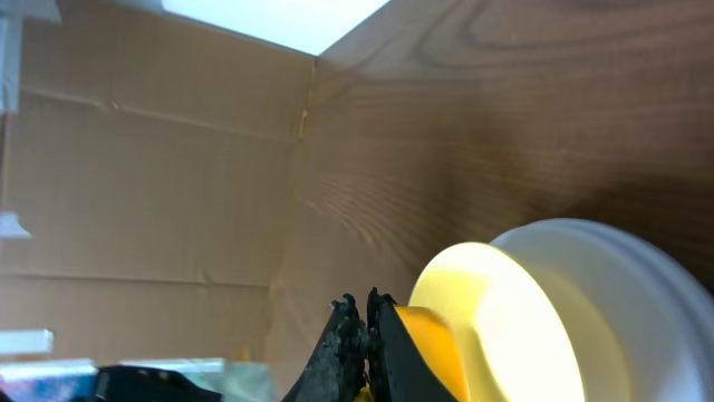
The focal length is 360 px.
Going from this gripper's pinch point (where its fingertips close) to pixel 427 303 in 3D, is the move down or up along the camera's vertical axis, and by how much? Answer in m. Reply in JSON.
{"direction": "down", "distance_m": 0.030}

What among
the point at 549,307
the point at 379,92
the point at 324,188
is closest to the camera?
the point at 549,307

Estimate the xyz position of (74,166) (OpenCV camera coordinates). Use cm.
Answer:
(-59.1, -6.8, 75.8)

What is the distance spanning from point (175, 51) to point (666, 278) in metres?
0.90

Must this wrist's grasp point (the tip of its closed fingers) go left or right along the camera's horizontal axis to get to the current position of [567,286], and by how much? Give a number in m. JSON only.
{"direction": "right", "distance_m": 0.101}

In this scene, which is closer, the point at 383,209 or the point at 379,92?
the point at 383,209

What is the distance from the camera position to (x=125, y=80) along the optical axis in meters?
0.77

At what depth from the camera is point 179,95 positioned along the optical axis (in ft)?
2.65

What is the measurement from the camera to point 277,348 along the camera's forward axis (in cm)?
84.9

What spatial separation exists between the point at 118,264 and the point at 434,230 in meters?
0.78

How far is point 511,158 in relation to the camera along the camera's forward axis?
0.28m

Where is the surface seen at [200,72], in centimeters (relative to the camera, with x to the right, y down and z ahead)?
(-34.7, -28.7, 81.5)

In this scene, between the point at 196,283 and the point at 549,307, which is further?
the point at 196,283

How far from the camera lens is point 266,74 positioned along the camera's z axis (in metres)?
0.87

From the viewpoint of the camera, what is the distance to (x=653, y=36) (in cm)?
19.8

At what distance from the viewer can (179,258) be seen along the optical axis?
2.832 feet

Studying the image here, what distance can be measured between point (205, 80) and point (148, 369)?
2.305 feet

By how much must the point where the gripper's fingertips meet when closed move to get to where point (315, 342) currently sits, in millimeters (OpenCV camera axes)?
(-65, 209, 522)

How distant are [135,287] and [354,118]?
0.66 m

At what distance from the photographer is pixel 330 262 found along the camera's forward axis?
60.4 centimetres

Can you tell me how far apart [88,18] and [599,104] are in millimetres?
910

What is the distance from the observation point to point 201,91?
82.2 cm

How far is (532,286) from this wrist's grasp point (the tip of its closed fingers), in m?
0.09

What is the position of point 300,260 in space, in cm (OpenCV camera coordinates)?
(-11.2, 13.0, 76.8)

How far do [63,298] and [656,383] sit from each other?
101.5 cm

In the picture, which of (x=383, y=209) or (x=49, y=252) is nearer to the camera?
(x=383, y=209)

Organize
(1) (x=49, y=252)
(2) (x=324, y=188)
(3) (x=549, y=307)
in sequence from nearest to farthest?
(3) (x=549, y=307) → (2) (x=324, y=188) → (1) (x=49, y=252)
